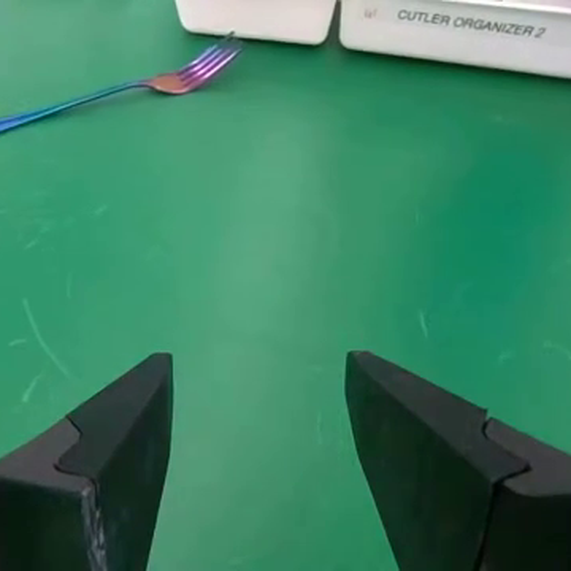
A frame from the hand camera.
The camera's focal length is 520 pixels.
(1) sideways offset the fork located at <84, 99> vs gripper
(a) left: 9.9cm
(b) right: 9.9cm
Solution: a
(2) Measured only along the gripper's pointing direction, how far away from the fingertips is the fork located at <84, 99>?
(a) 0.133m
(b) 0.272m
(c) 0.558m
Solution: b
